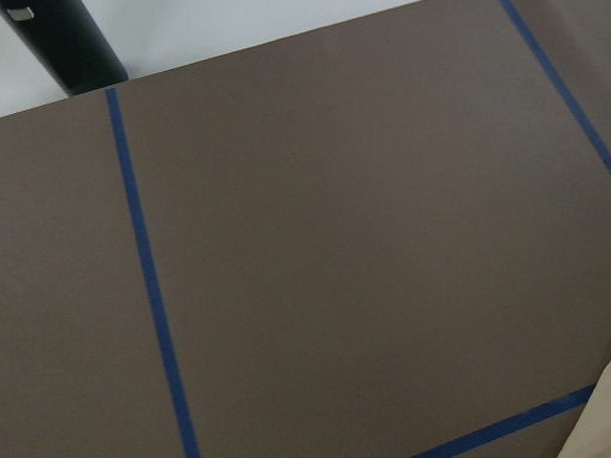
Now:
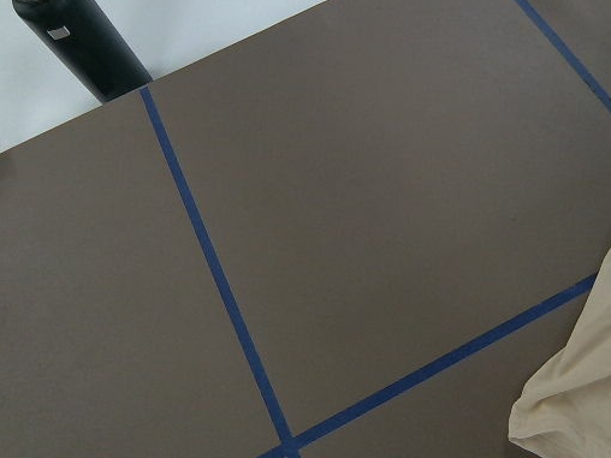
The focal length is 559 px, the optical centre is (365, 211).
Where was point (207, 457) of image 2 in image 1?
out of view
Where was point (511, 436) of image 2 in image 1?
out of view
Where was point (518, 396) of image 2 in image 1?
out of view
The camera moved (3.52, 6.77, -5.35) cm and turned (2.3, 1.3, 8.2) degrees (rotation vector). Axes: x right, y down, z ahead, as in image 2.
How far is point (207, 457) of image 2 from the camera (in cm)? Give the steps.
Match in image 1: out of view, so can't triangulate
Depth by eye ≈ 45.0 cm
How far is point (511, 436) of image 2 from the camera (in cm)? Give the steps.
Match in image 1: out of view, so can't triangulate
Depth by eye ≈ 42.5 cm
